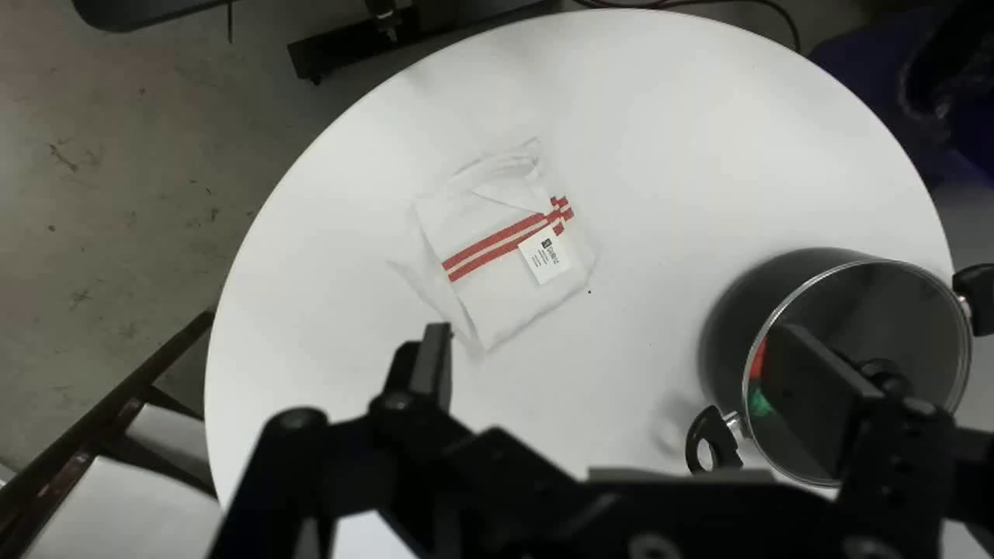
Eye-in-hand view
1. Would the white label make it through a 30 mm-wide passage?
nope
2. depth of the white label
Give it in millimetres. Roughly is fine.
Depth: 615 mm.
